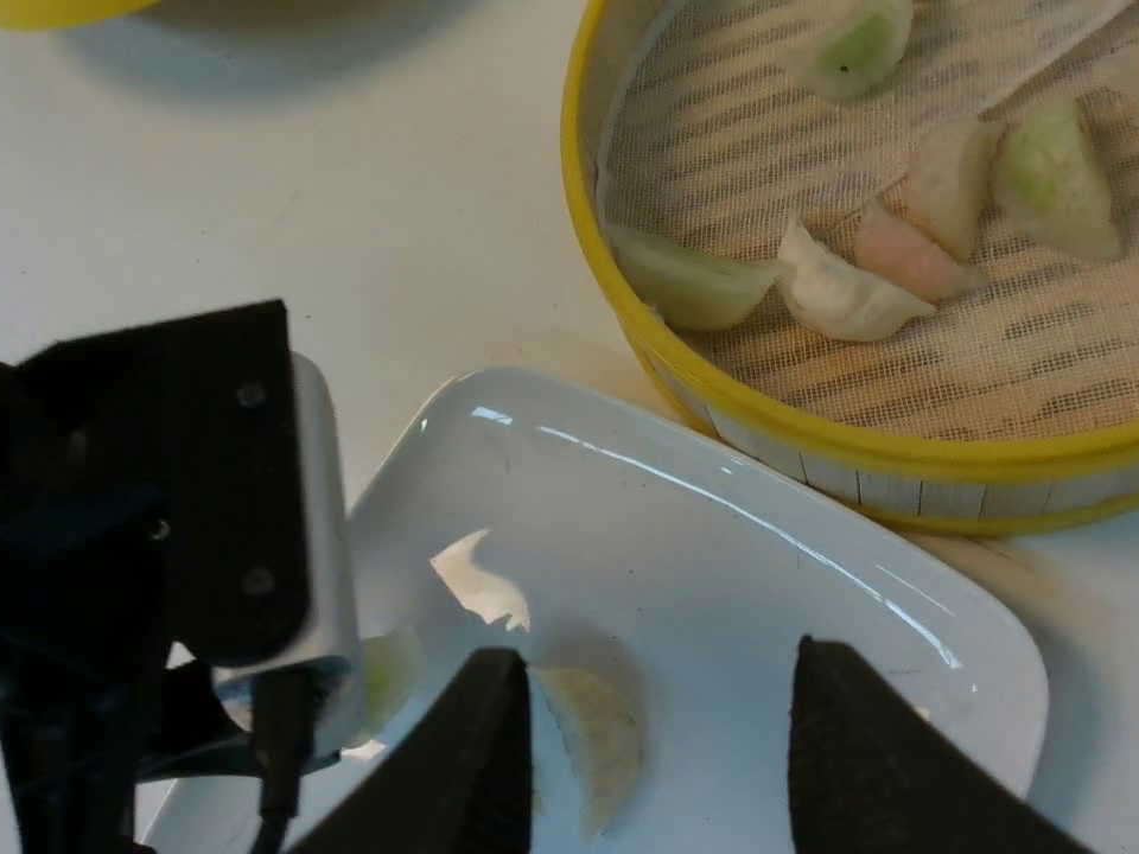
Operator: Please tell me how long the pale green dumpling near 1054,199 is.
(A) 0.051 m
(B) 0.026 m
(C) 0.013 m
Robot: A
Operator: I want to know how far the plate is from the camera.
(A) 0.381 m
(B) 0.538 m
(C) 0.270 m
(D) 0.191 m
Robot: A
